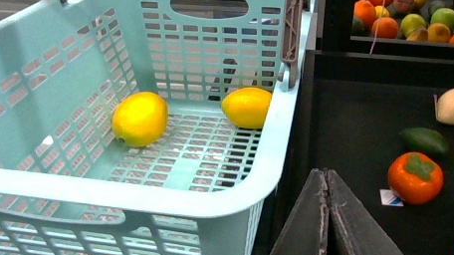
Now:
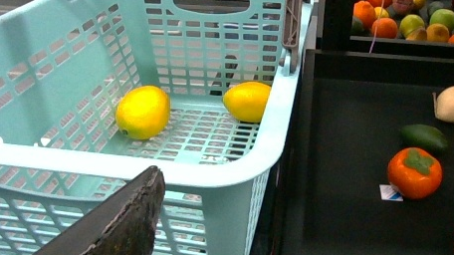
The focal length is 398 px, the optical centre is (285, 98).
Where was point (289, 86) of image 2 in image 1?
[288, 102]
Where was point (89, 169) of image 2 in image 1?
[79, 197]
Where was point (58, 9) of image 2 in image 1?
[52, 16]
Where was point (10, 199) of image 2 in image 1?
[0, 220]
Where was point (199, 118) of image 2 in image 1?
[197, 123]
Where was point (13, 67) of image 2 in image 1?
[5, 78]
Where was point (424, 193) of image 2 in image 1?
[425, 199]
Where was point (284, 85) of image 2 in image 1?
[283, 101]
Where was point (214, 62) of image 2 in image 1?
[212, 67]
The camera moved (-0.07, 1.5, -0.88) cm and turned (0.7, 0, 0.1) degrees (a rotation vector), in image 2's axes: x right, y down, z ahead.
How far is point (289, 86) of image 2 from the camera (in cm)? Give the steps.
In image 1: (288, 102)
Lens distortion: small
Corrected for the turn = (288, 102) rotated by (-0.7, 0, -0.1) degrees = (288, 107)
Disparity in y = 107 - 86 = 21 px
Pixels from centre = 107 - 98 = 9 px
Depth = (focal length × move down - pixels from centre × move ahead) / disparity = (398 × 1.5 - 9 × (-0.88)) / 21 = (597 - (-7.92)) / 21 = 604.92 / 21 = 28.8 cm
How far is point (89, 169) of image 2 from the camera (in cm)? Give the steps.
In image 1: (79, 197)
Lens distortion: small
Corrected for the turn = (79, 197) rotated by (-0.7, 0, -0.1) degrees = (79, 203)
Disparity in y = 203 - 169 = 34 px
Pixels from centre = 203 - 98 = 105 px
Depth = (focal length × move down - pixels from centre × move ahead) / disparity = (398 × 1.5 - 105 × (-0.88)) / 34 = (597 - (-92.4)) / 34 = 689.4 / 34 = 20.3 cm
